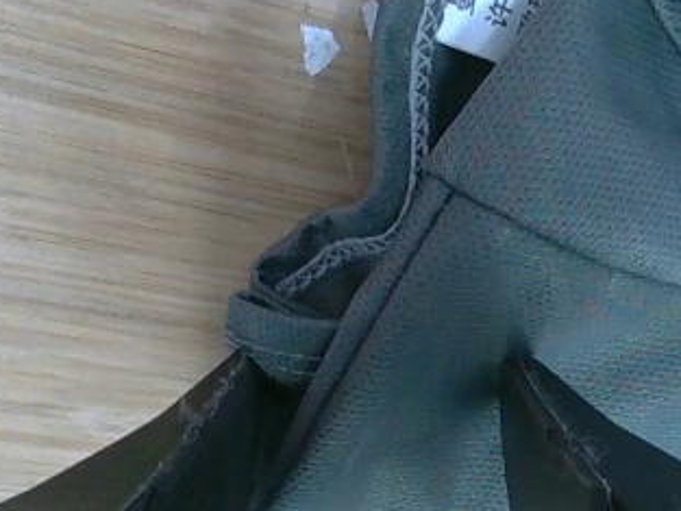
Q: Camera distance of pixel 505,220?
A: I'd say 13.3 cm.
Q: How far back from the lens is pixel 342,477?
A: Looks like 14.3 cm.
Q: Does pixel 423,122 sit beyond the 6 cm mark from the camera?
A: Yes
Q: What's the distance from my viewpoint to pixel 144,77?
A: Estimated at 13.5 cm.
